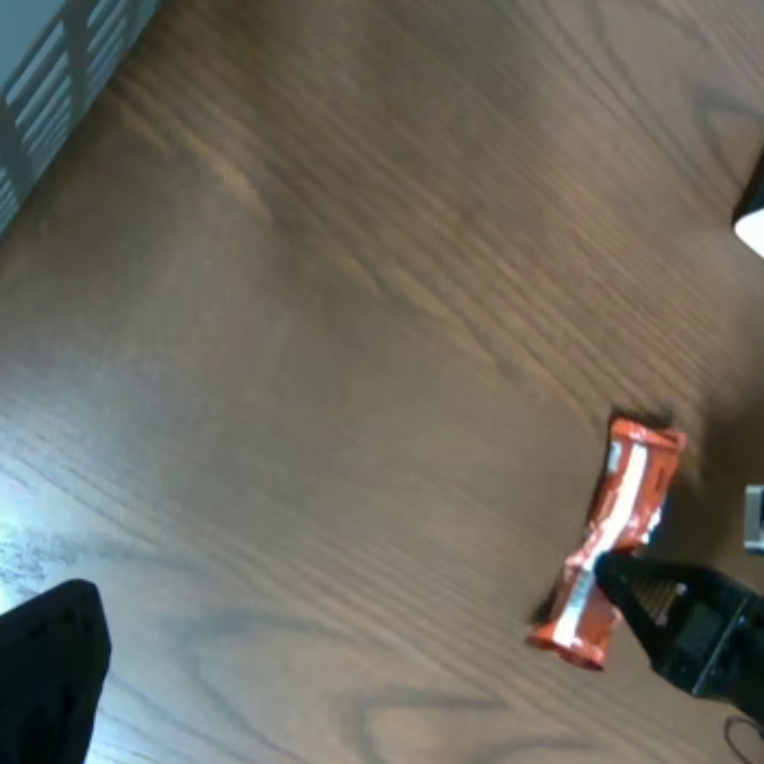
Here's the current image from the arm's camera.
The side of the gripper that the orange snack packet seen at 643,449 is on is the right.
The orange snack packet seen at 643,449 has a depth from the camera of 19 inches.
